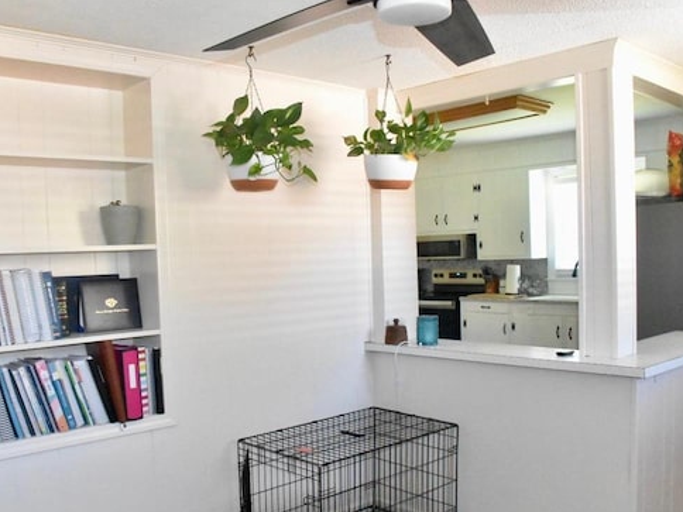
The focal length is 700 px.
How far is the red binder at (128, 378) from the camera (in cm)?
281.6
